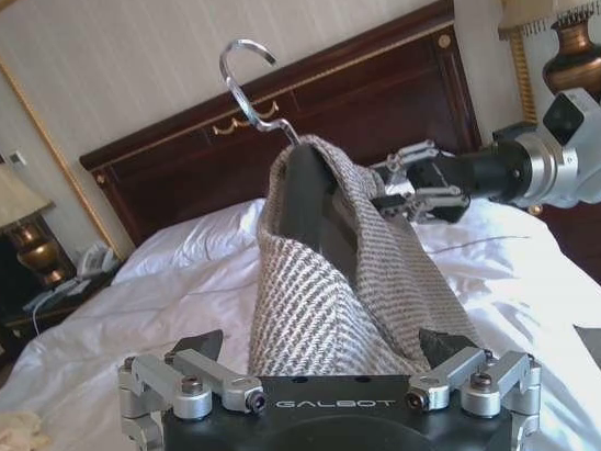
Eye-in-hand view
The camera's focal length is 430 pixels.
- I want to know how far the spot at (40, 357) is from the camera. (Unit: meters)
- Seen from the camera, the spot at (40, 357) lies at a depth of 1.62 metres.
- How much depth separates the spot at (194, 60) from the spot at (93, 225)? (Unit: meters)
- The spot at (93, 225) is farther from the camera than the spot at (194, 60) by 0.56 metres.
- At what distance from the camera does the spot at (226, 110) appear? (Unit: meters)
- The spot at (226, 110) is at a depth of 2.03 metres.
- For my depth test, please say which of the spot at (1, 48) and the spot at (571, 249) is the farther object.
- Looking at the spot at (1, 48) and the spot at (571, 249), the one further back is the spot at (1, 48).
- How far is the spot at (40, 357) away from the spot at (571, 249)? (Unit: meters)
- Measured point to point, the spot at (40, 357) and the spot at (571, 249) are 1.97 metres apart.
